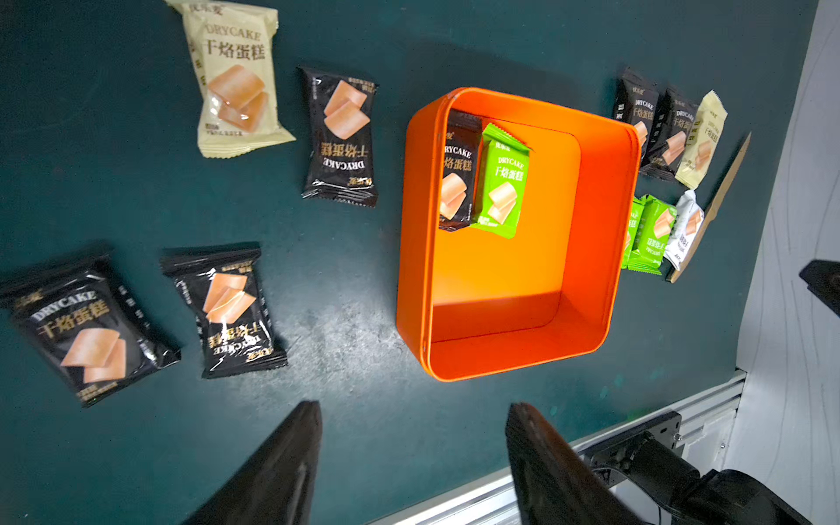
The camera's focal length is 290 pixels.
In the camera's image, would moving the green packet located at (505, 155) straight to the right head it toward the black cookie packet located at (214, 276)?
no
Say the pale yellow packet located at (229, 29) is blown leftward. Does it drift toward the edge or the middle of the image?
the edge
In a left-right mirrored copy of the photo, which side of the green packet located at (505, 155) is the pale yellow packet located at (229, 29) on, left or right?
right
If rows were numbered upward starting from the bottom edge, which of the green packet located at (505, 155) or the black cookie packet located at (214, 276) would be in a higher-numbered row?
the green packet
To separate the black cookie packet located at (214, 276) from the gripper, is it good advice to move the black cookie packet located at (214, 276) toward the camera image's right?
no
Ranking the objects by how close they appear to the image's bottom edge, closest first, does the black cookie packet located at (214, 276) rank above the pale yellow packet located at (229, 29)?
yes
